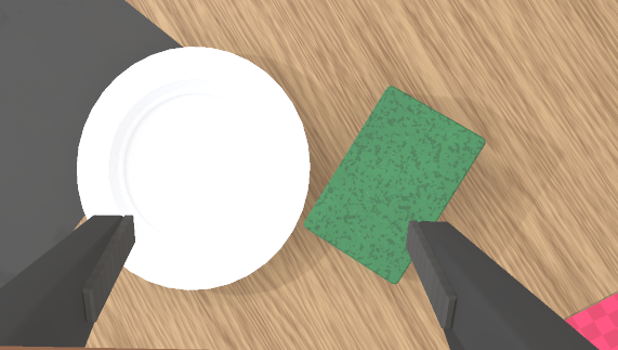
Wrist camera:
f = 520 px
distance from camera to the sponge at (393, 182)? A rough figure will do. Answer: ~332 mm.
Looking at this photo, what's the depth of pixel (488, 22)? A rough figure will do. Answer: ~353 mm.
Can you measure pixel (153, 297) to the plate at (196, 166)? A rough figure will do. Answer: ~101 mm.
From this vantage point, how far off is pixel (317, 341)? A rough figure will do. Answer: ~366 mm.
